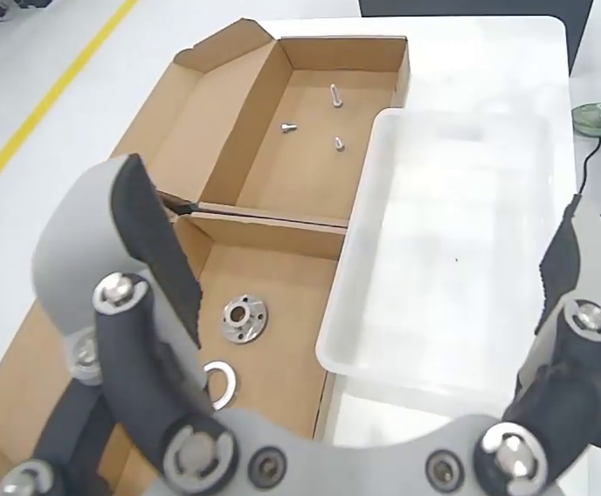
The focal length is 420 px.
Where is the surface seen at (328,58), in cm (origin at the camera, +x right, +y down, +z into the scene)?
(4.2, -30.6, 64.4)

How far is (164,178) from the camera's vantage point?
25.50 inches

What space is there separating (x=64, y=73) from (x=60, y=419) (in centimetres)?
258.2

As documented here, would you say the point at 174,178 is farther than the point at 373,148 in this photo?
Yes

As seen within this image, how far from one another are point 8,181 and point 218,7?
1301 mm

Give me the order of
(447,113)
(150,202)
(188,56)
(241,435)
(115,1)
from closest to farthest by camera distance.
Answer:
(241,435) < (150,202) < (447,113) < (188,56) < (115,1)

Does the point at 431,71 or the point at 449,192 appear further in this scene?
the point at 431,71

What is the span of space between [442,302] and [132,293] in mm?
424

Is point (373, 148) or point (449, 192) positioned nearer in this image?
point (373, 148)

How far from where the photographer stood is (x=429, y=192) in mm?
521

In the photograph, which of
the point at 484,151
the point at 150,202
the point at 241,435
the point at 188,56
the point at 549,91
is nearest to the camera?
the point at 241,435

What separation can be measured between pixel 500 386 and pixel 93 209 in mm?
426

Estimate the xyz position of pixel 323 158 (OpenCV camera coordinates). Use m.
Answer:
(0.033, -0.128, 0.593)

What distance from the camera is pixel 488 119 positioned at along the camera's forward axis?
1.431 feet

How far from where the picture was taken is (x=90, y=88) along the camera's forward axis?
2057 mm

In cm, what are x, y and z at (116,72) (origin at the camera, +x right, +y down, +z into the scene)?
(-92.1, -86.6, 206.6)

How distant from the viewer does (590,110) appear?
1.17 metres

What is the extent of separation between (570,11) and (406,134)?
3.604 feet

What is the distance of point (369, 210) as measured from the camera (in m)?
0.46

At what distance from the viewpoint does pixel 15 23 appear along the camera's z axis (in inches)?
101.05

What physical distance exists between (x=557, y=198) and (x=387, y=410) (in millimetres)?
273

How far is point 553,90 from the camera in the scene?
0.53 m

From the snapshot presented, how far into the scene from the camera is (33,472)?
0.07m
